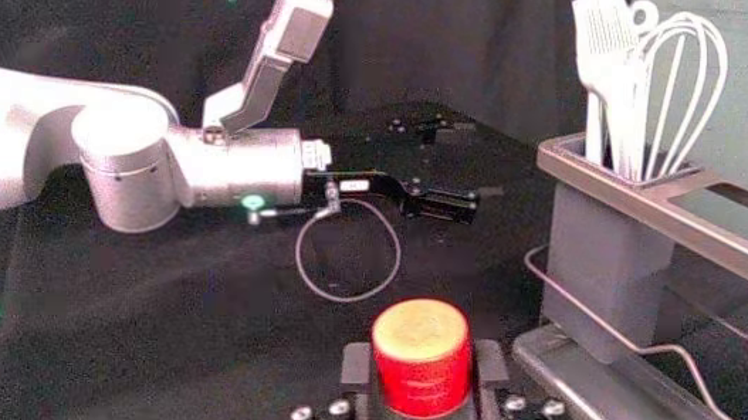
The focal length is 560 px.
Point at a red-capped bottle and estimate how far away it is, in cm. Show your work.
Location: (420, 336)
Endpoints: (381, 392), (470, 386)
Size in the image = √((470 - 381)² + (392 - 386)²) = 89 px
True size ≈ 2.3 cm
Depth = focal length · true size / size in the image = 560 · 2.3 / 89 = 14.5 cm
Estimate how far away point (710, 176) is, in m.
0.290
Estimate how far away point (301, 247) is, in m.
0.533
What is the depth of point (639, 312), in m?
0.322
